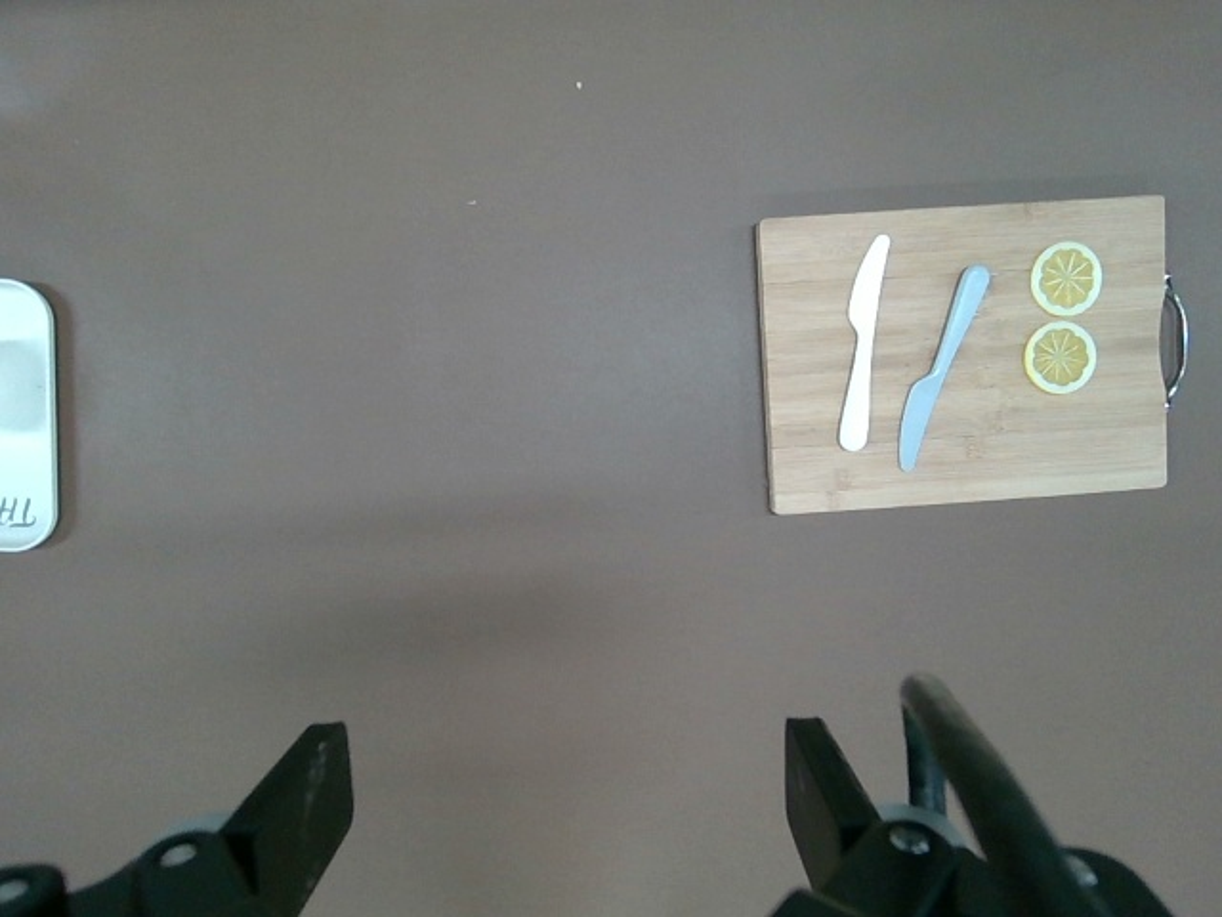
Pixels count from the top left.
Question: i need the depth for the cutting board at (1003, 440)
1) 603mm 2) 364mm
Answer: 1) 603mm

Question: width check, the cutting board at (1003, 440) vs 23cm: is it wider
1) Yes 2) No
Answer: 1) Yes

